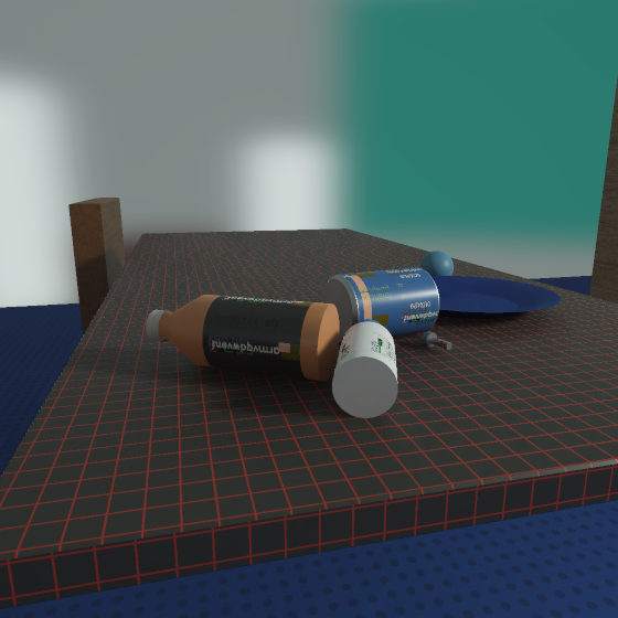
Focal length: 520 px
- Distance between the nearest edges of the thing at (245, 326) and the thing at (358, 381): 0.5 cm
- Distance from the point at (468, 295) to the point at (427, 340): 26.2 cm
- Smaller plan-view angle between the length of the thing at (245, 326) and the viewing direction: 71 deg
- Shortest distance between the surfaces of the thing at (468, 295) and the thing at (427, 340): 7.6 cm
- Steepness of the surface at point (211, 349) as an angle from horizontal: 79 deg
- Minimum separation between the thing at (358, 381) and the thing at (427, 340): 5.8 cm
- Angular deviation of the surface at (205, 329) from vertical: 19 deg
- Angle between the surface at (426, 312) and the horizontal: 82 deg
